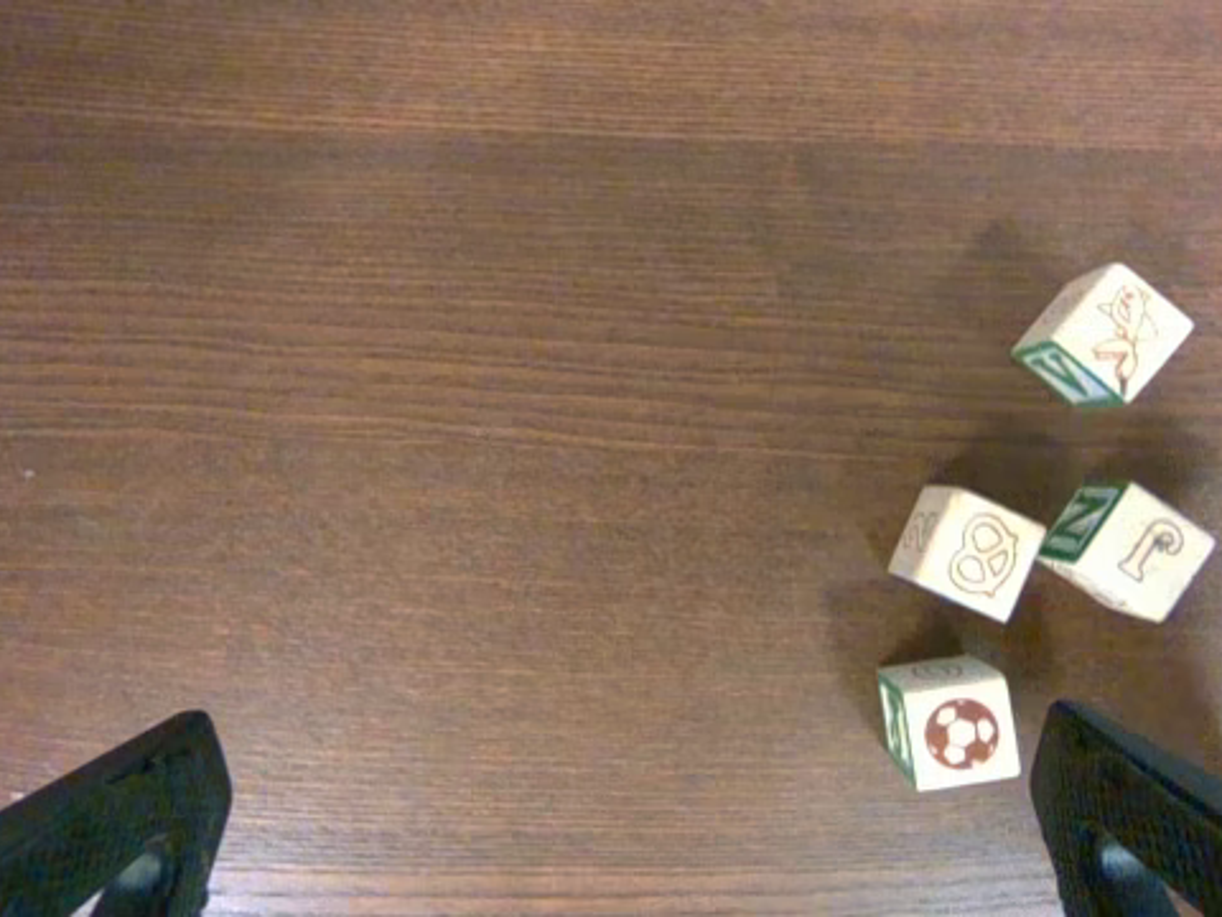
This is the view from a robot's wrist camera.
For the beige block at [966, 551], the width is 3.6 centimetres.
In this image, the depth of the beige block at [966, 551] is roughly 24.0 centimetres.
